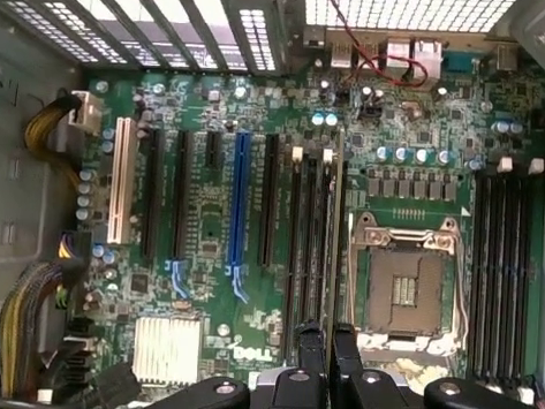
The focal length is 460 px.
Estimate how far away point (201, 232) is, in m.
0.316
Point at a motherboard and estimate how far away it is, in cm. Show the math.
Position in the image: (218, 179)
Edges: (91, 236), (540, 217)
Size in pixels = sqrt((540 - 91)**2 + (236 - 217)**2) = 449 px
Real size ~ 30.8 cm
Depth = focal length * real size / size in pixels = 460 * 30.8 / 449 = 31.6 cm
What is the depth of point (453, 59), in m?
0.301
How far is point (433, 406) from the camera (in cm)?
10.1
